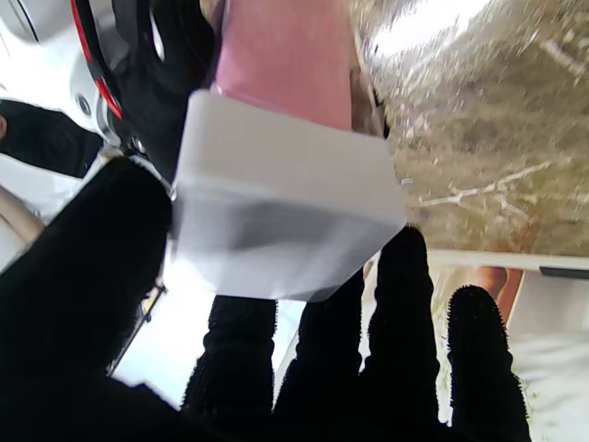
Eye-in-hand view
3D dist the point at (x=538, y=372) to the point at (x=482, y=268) (cm): 22.6
less depth (the point at (x=415, y=44) vs the point at (x=472, y=280)): point at (x=415, y=44)
the point at (x=482, y=268) z-depth (cm): 73.2
shallower of the point at (x=538, y=372) and the point at (x=508, y=107): point at (x=508, y=107)
the point at (x=460, y=71) camera range (cm): 31.5
3D dist the point at (x=415, y=44) to the point at (x=460, y=71) (cm): 4.5
distance from camera to the point at (x=373, y=69) (cm): 35.9
